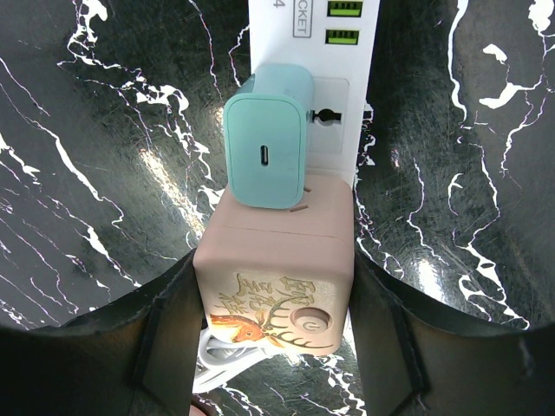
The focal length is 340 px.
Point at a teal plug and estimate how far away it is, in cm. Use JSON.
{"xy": [266, 113], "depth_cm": 10.8}
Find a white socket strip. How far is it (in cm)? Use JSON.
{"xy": [288, 28], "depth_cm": 12.9}
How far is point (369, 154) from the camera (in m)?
0.18
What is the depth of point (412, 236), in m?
0.21
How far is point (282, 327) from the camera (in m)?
0.13
